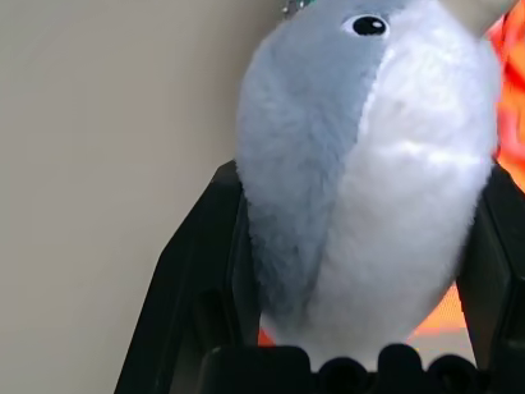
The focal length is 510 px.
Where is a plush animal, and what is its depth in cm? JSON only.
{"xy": [369, 95], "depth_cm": 8.6}
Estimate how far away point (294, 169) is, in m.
0.09
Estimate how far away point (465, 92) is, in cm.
9.0
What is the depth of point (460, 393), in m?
0.06
